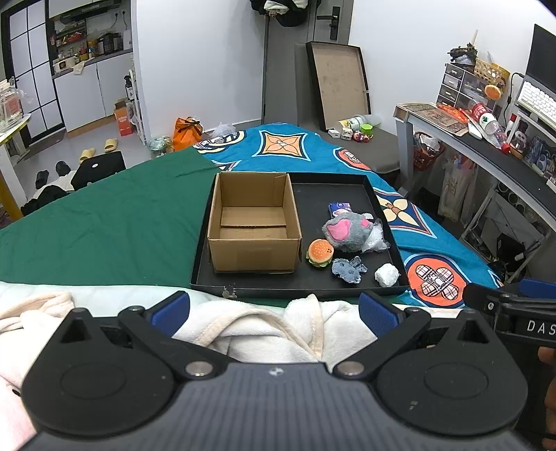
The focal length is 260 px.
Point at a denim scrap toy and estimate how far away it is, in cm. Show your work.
Pixel: (349, 271)
Opposite edges: (334, 259), (360, 274)
Apparent size = sqrt((360 - 334)**2 + (274 - 259)**2) = 30 px
Real size ~ 5.6 cm
Depth = focal length * real size / apparent size = 260 * 5.6 / 30 = 48.5 cm
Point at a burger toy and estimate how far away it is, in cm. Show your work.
Pixel: (320, 253)
Opposite edges: (307, 250), (332, 256)
Apparent size = sqrt((332 - 307)**2 + (256 - 250)**2) = 26 px
Real size ~ 4.7 cm
Depth = focal length * real size / apparent size = 260 * 4.7 / 26 = 47.0 cm
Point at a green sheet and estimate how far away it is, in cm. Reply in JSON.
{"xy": [104, 226], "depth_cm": 52.6}
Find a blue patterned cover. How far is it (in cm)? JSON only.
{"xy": [431, 264], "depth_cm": 48.1}
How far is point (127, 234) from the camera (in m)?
0.510
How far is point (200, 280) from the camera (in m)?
0.429
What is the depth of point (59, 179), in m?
1.302
